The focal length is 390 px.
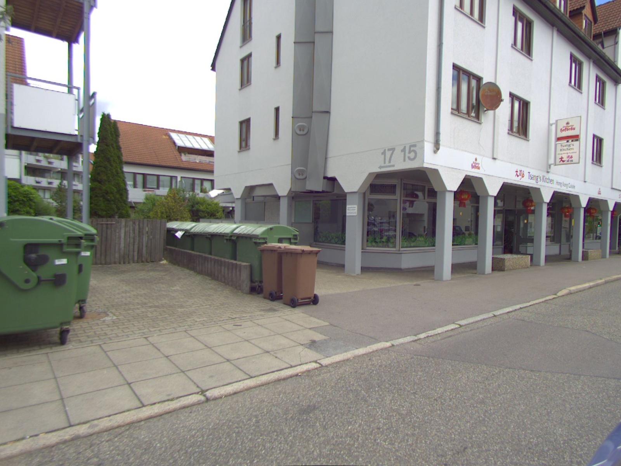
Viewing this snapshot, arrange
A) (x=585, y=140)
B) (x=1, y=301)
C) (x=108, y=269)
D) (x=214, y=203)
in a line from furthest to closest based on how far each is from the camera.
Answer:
(x=214, y=203), (x=585, y=140), (x=108, y=269), (x=1, y=301)

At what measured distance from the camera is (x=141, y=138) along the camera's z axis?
35.8 m

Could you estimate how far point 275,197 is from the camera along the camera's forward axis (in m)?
18.1

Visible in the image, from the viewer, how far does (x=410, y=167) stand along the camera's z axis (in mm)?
10321

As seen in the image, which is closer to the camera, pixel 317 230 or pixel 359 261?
pixel 359 261

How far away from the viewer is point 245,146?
57.4ft

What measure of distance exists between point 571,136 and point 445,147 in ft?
23.4

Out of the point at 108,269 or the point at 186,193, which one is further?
the point at 186,193

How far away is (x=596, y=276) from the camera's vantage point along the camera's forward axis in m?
11.5

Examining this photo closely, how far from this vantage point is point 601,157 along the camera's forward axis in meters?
18.4

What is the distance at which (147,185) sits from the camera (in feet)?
110

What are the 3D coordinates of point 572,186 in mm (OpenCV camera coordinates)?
(11104, -1912, 15938)

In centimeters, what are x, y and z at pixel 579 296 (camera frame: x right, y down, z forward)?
(621, 141, 868)

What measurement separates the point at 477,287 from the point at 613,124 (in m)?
16.3

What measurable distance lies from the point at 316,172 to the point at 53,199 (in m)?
22.6

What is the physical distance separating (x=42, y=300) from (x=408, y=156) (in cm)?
845

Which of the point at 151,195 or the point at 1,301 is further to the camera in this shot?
the point at 151,195

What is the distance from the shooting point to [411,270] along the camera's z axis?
490 inches

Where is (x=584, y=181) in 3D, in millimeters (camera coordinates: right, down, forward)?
(12322, -2218, 16860)

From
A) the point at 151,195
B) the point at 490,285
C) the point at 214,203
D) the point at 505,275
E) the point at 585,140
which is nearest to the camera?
the point at 490,285

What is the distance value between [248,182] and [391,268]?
7641 mm

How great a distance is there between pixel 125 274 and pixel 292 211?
336 inches

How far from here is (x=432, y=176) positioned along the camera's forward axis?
10487 mm
